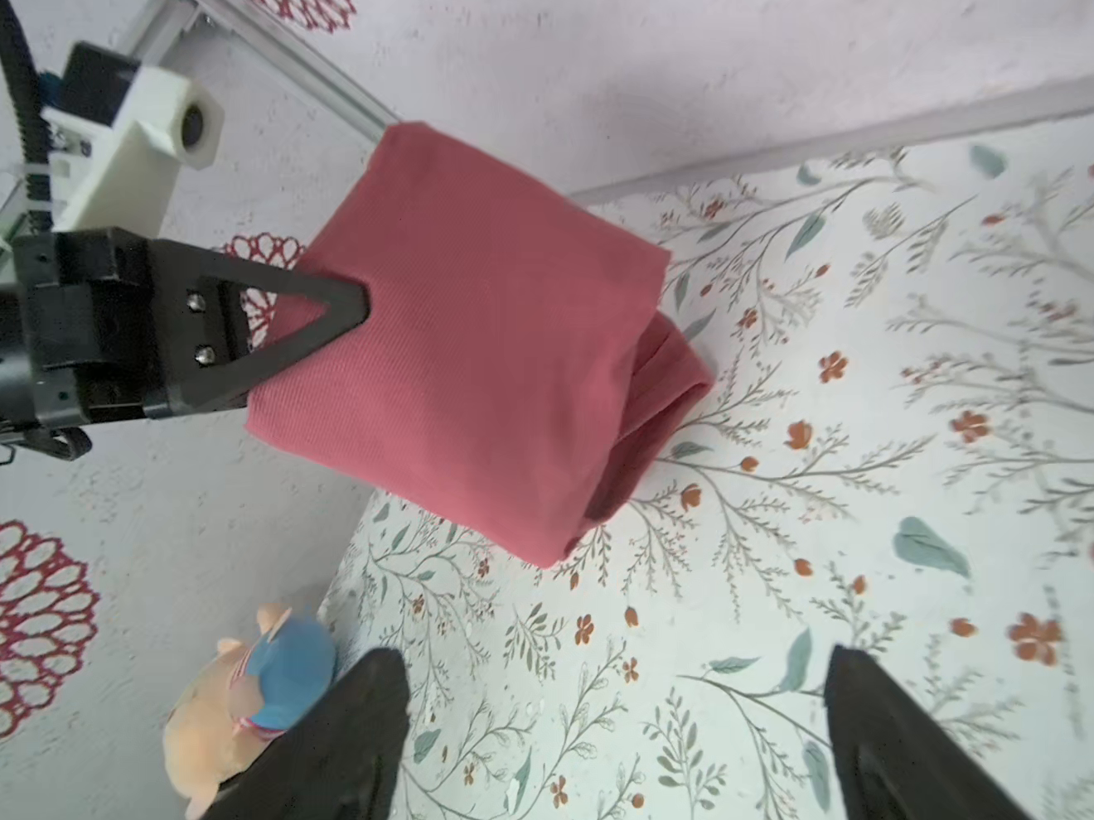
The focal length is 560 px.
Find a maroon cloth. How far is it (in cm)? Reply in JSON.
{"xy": [510, 389], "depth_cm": 26.1}
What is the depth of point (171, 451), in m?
0.58
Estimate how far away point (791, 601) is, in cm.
27.5
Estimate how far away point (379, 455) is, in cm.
25.3
